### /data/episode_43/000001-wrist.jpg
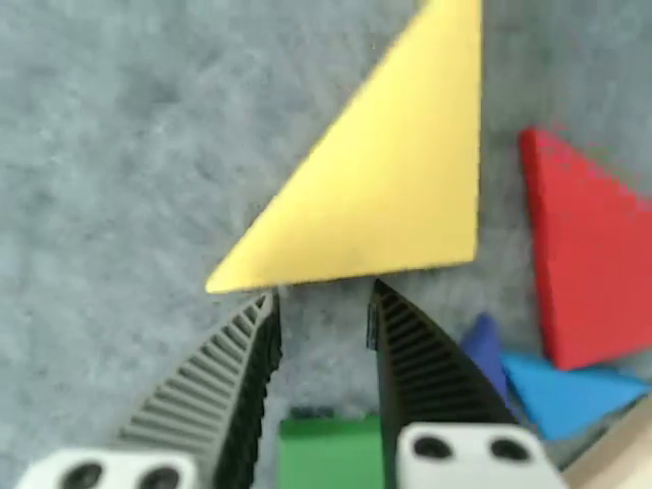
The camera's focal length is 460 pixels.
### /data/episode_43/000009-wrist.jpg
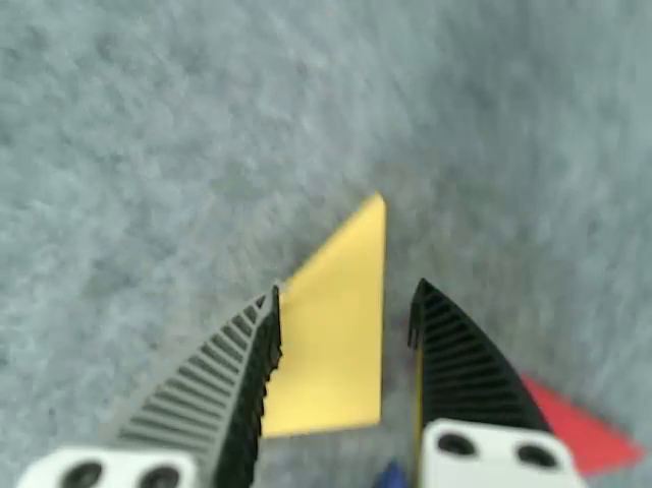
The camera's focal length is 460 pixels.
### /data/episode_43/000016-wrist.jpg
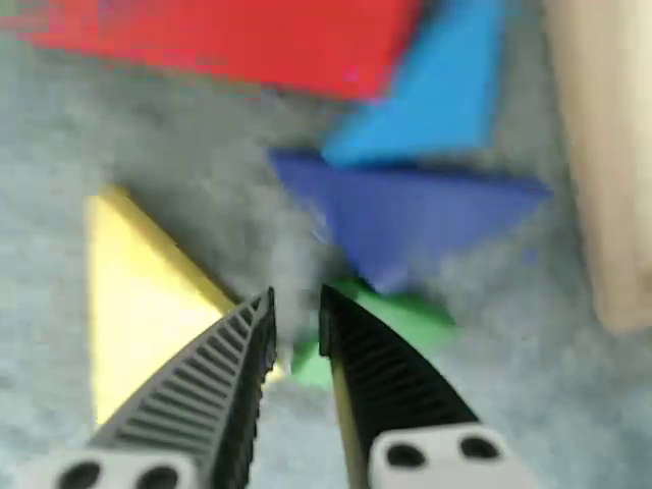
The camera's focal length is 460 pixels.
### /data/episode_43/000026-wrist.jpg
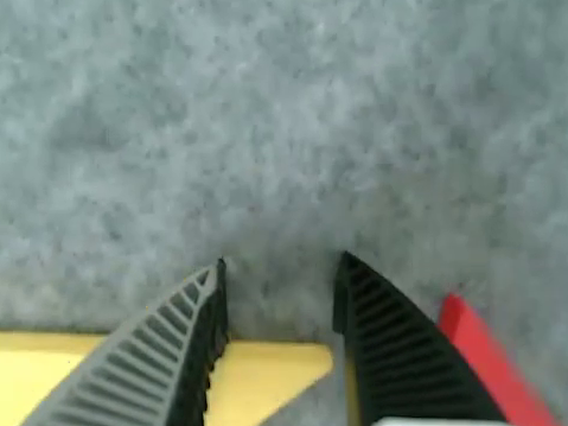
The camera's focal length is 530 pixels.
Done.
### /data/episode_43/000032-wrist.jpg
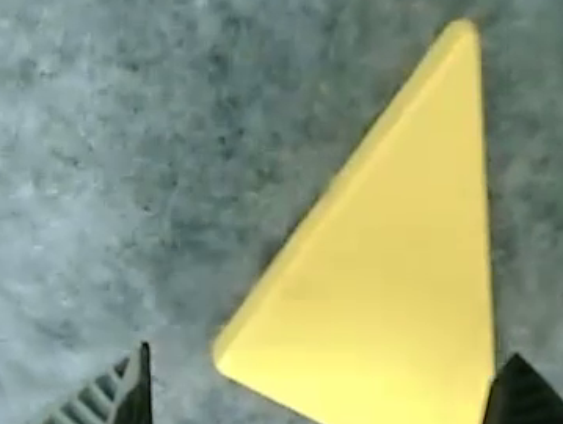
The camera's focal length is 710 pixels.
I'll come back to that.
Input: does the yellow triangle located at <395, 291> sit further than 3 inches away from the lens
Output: Yes.
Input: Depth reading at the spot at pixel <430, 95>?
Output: About 4.3 inches.
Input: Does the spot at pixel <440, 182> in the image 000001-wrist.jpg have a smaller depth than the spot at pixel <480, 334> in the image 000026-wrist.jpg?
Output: Yes.
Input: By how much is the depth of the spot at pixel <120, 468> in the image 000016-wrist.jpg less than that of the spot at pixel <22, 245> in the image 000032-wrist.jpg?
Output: 2.0 inches.
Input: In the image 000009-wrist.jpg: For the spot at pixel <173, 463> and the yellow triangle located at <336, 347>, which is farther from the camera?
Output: The yellow triangle located at <336, 347>.
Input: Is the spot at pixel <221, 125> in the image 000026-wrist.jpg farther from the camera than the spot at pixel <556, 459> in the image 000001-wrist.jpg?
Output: No.
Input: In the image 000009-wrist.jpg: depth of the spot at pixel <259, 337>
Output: About 4.2 inches.
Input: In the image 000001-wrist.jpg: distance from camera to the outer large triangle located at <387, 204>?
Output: About 4.3 inches.
